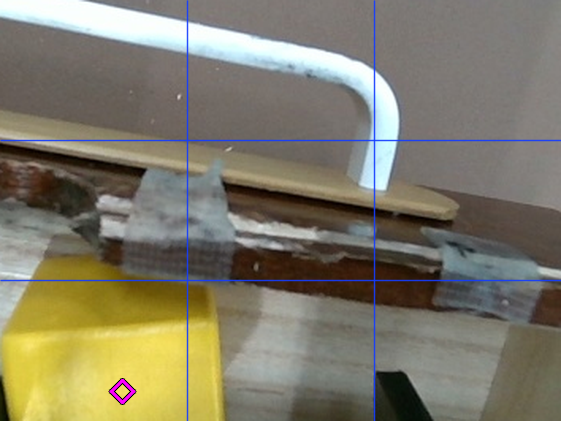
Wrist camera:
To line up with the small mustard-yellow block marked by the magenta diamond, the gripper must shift left.
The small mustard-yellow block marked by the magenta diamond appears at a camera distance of 13.4 cm.
